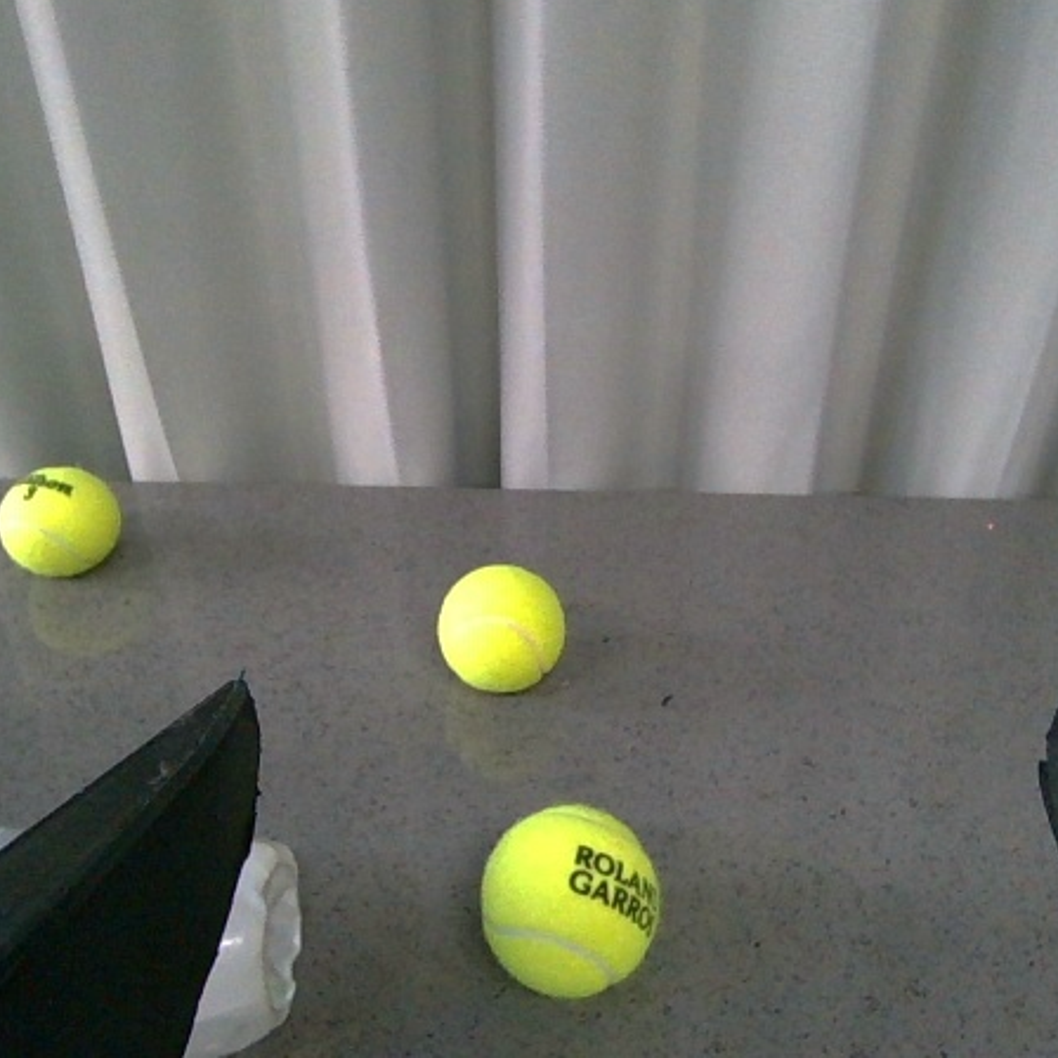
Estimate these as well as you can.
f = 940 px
**Question:** The yellow ball located at (570, 879) — how wide is it in reality? Round it.
**Answer:** 0.07 metres.

